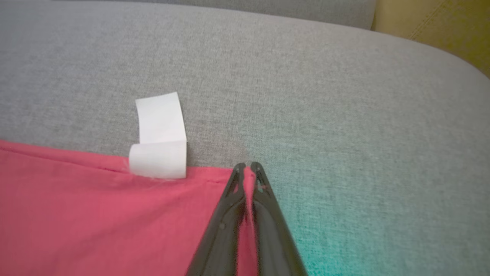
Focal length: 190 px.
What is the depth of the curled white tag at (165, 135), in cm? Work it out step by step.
Physical size: about 2.7 cm
Opposite edges: (139, 135), (185, 135)
Apparent size = 185 - 139 = 46 px
Depth = focal length * physical size / apparent size = 190 * 2.7 / 46 = 11.2 cm
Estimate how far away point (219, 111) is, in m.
0.120
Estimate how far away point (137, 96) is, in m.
0.119
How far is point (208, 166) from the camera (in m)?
0.105
